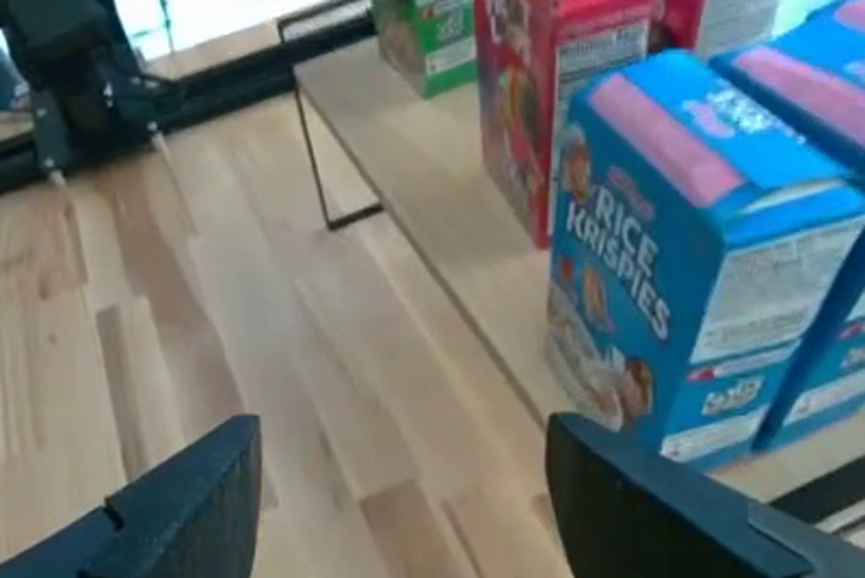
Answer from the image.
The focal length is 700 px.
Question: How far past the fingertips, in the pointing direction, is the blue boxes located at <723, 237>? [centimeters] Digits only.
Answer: 5.8

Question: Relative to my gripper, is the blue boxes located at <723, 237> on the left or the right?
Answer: right

